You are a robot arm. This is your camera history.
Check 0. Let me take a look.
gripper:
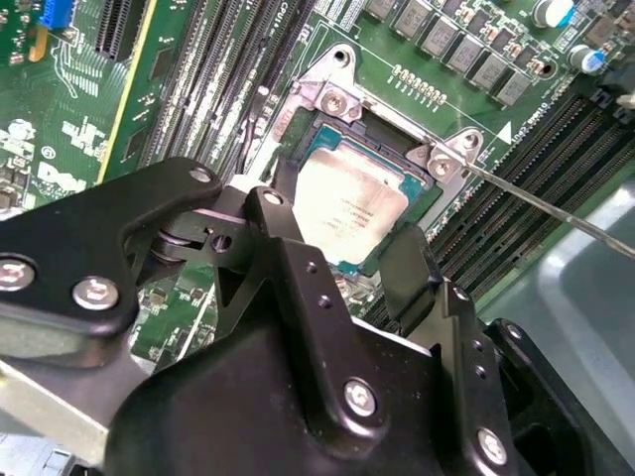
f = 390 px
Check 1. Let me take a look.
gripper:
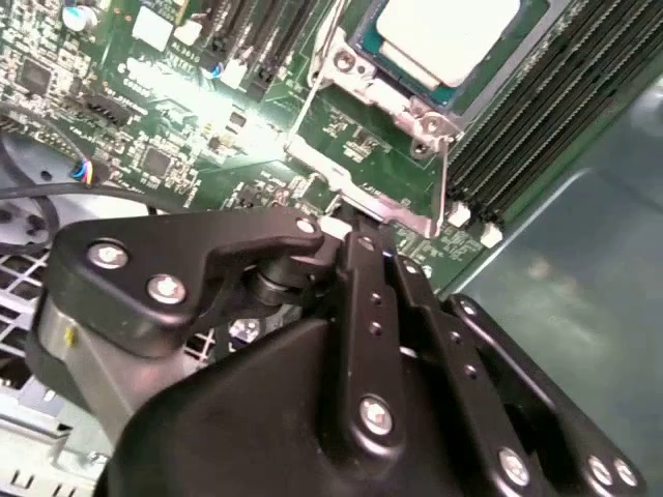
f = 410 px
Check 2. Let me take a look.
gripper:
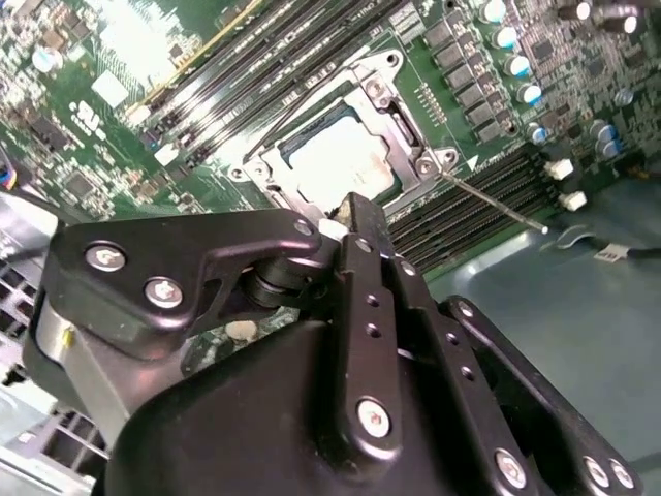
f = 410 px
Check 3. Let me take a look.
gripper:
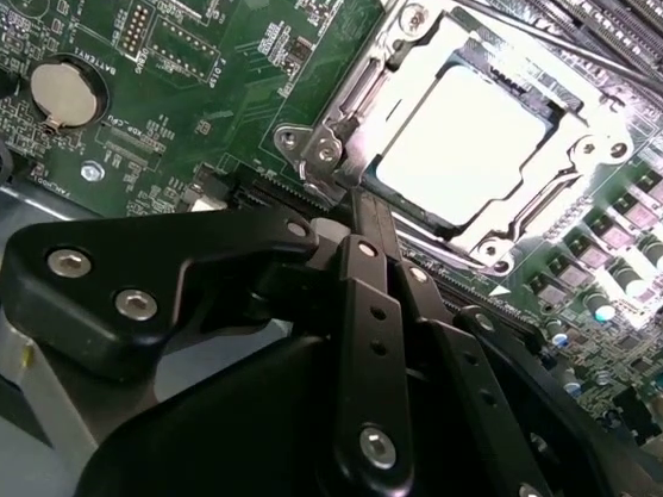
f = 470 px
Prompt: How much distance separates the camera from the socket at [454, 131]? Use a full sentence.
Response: In this image, the depth of the socket at [454, 131] is roughly 14.6 centimeters.

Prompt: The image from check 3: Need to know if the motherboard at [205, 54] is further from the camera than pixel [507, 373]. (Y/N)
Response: Y.

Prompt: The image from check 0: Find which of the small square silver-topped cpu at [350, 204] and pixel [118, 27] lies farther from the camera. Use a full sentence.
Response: Of the small square silver-topped cpu at [350, 204] and pixel [118, 27], the one farther from the camera is the small square silver-topped cpu at [350, 204].

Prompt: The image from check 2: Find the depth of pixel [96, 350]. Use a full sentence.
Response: The distance between the lens and pixel [96, 350] is 7.0 centimeters.

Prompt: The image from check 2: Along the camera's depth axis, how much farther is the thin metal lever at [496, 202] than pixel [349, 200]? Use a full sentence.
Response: The distance from the camera to the thin metal lever at [496, 202] minus the distance to pixel [349, 200] comes out to 5.8 centimeters.

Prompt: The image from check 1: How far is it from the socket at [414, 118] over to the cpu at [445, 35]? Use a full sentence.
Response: From the socket at [414, 118] to the cpu at [445, 35] it is 3.4 centimeters.

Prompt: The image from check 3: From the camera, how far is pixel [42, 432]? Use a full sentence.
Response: The distance between the camera and pixel [42, 432] comes out to 7.8 centimeters.

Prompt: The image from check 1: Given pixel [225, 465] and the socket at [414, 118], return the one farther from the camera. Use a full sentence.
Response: Of pixel [225, 465] and the socket at [414, 118], the more distant from the viewpoint is the socket at [414, 118].

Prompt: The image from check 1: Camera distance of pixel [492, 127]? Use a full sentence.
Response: Pixel [492, 127] sits 18.2 centimeters from the camera.

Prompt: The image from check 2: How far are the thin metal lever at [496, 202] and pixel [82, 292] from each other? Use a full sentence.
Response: The 3D distance between the thin metal lever at [496, 202] and pixel [82, 292] comes to 20.2 centimeters.

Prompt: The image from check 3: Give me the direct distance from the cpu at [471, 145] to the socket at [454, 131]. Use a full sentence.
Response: The distance from the cpu at [471, 145] to the socket at [454, 131] is 0.8 centimeters.

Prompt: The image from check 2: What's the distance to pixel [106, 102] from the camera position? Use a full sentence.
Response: Looking through the camera, pixel [106, 102] is about 19.7 centimeters away.

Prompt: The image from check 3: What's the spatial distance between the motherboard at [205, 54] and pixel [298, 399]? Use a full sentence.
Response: Taking depth into account, the motherboard at [205, 54] and pixel [298, 399] are 11.1 centimeters apart.

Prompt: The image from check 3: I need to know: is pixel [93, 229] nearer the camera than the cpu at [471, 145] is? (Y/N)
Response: Y.

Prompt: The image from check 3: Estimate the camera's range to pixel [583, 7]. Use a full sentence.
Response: In camera coordinates, pixel [583, 7] has a depth of 13.1 centimeters.

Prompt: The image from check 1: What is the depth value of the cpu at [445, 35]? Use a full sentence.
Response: The distance from the camera to the cpu at [445, 35] is 15.8 centimeters.

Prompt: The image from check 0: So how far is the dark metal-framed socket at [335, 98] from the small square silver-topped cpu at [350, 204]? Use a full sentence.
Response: The estimated distance from the small square silver-topped cpu at [350, 204] to the dark metal-framed socket at [335, 98] is 4.0 centimeters.

